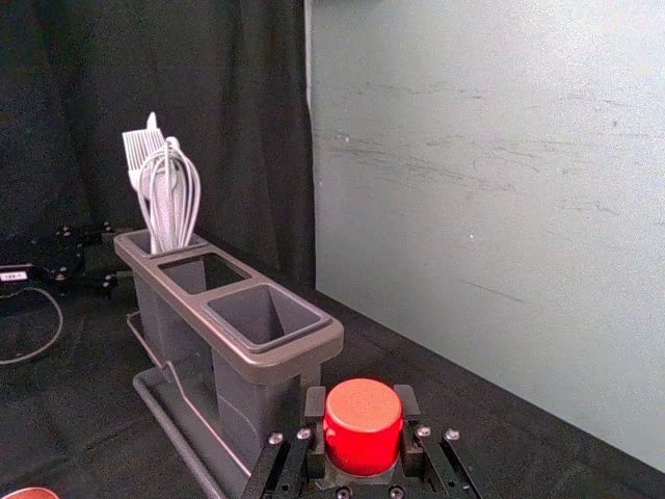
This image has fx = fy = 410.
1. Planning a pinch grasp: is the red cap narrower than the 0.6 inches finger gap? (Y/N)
N
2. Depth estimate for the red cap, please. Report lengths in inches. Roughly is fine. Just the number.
5
